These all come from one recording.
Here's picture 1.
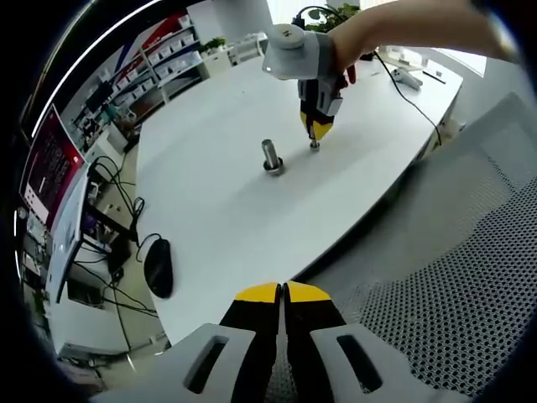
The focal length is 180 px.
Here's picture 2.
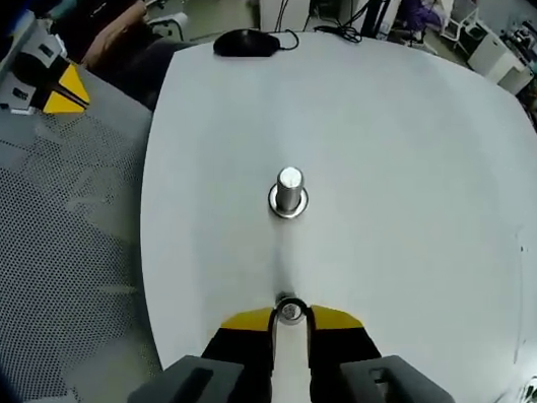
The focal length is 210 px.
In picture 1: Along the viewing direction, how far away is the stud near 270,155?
The depth of the stud near 270,155 is 0.278 m.
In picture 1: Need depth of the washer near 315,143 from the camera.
The washer near 315,143 sits 0.316 m from the camera.
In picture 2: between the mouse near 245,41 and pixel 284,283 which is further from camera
Depth comparison of the mouse near 245,41 and pixel 284,283: the farther is the mouse near 245,41.
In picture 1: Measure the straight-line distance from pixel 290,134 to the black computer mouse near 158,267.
The 3D distance between pixel 290,134 and the black computer mouse near 158,267 comes to 0.369 m.
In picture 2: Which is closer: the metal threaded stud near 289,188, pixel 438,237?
Of pixel 438,237 and the metal threaded stud near 289,188, the one nearer the lens is the metal threaded stud near 289,188.
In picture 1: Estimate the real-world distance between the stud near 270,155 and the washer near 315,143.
distance from the stud near 270,155 to the washer near 315,143 is roughly 0.096 m
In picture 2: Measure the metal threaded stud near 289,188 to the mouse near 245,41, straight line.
distance from the metal threaded stud near 289,188 to the mouse near 245,41 is roughly 0.284 m
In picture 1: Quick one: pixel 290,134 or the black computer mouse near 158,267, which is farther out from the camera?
Between the black computer mouse near 158,267 and pixel 290,134, the more distant from the lens is pixel 290,134.
